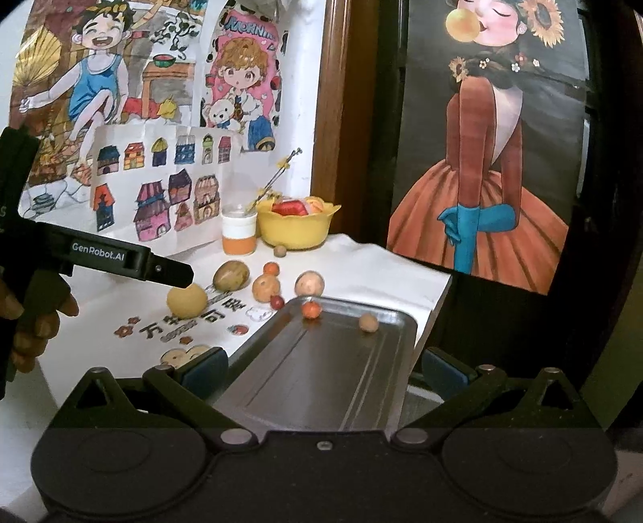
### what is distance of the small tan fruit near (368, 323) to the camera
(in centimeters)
42.3 centimeters

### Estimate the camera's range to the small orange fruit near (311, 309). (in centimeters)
45.4 centimeters

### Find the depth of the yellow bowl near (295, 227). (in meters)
0.665 meters

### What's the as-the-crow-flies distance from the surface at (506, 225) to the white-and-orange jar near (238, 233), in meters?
0.769 meters

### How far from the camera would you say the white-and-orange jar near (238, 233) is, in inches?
25.2 inches

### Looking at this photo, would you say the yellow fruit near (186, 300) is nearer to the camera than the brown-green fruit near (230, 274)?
Yes

